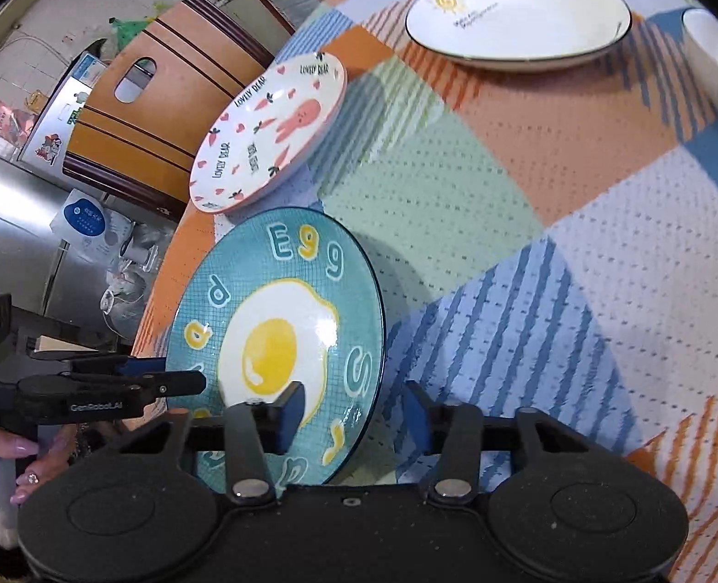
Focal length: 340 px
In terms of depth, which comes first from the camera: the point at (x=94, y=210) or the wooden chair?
wooden chair
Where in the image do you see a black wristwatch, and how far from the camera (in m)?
not in frame
